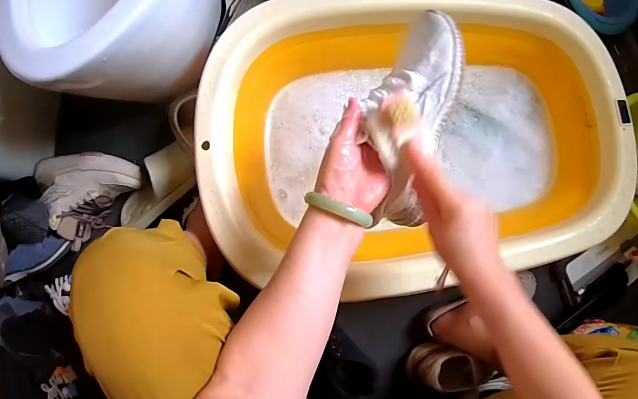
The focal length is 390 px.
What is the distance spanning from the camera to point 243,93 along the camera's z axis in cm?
61.9

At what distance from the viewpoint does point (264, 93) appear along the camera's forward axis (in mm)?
675

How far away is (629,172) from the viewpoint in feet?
1.81

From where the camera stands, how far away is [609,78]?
22.43 inches

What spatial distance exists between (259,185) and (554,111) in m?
0.61

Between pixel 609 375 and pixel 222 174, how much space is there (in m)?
0.57

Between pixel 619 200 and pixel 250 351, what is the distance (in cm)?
64.6

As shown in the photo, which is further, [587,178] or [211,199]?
[587,178]

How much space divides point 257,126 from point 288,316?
0.42m

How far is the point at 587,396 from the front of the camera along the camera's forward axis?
265 millimetres

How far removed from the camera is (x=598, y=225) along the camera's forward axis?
0.55 metres

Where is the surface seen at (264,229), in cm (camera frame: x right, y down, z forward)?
(-8.0, 4.3, 57.2)

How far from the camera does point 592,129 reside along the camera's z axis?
62.7cm

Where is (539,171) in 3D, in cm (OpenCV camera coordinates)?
(44.8, -5.7, 71.1)

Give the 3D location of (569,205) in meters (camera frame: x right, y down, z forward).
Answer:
(0.480, 0.014, 0.645)

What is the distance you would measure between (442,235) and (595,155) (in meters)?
0.49

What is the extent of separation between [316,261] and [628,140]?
62.9 cm

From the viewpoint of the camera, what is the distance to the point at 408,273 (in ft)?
1.73

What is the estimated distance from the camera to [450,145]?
0.70 metres
